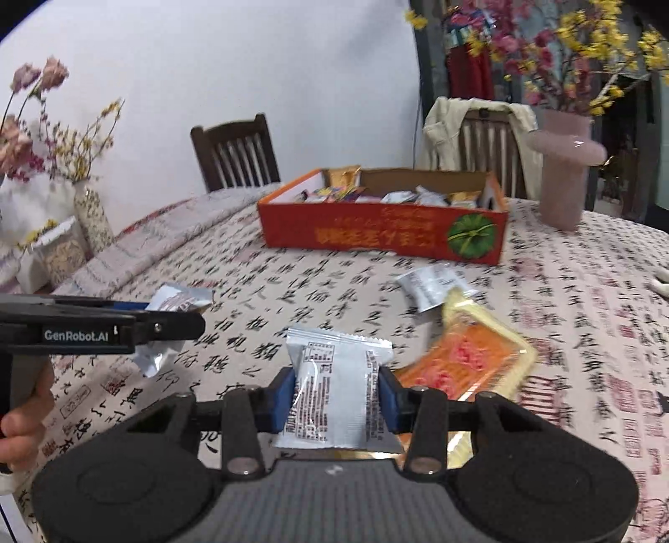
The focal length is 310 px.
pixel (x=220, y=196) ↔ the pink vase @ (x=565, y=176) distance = 73.5 cm
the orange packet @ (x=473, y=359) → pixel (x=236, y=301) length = 24.8 cm
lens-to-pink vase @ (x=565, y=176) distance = 35.9 cm
